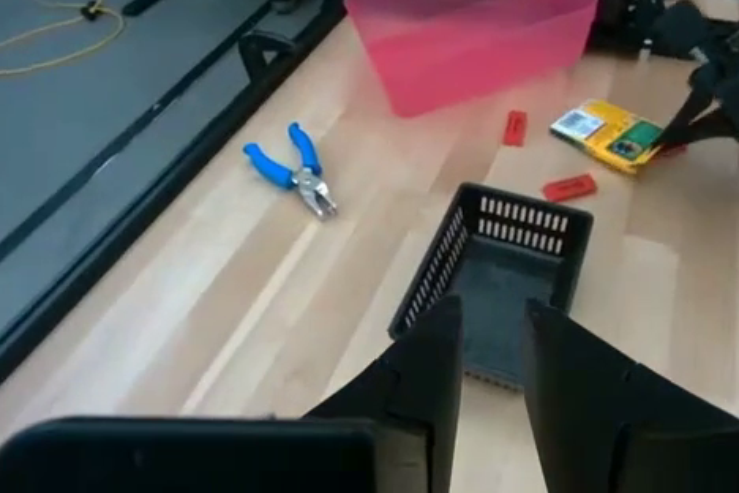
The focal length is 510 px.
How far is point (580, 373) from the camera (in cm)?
7.1
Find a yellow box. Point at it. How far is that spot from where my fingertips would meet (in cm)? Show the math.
Where the fingertips would meet: at (488, 319), depth ≈ 11.0 cm
Yellow box: at (605, 130), depth ≈ 54.6 cm
Forward = object depth − fingertip depth = 54.6 − 11.0 = 43.6 cm
Right of the fingertips ≈ 16.6 cm
Down from the fingertips ≈ -12.5 cm
Total distance = √(forward² + right² + down²) = √(43.6² + 16.6² + (-12.5)²) = 48.3 cm
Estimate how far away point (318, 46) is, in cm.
70.1
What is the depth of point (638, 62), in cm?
64.8
